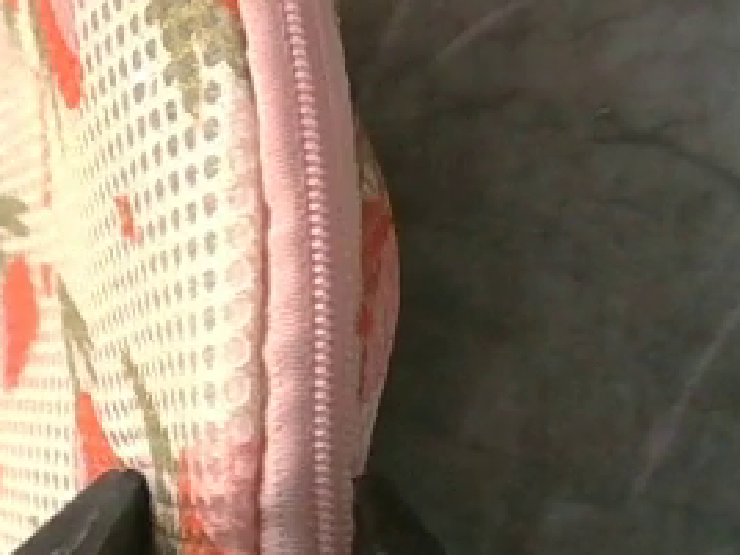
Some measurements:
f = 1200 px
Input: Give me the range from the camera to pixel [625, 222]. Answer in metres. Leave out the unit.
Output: 0.159
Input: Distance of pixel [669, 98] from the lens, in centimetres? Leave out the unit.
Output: 15.5
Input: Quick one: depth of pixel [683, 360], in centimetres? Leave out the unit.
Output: 15.3
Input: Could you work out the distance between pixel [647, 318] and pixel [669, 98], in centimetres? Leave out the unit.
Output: 2.8
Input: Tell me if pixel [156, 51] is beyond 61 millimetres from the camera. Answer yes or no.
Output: Yes
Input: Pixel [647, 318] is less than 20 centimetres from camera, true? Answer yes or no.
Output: Yes
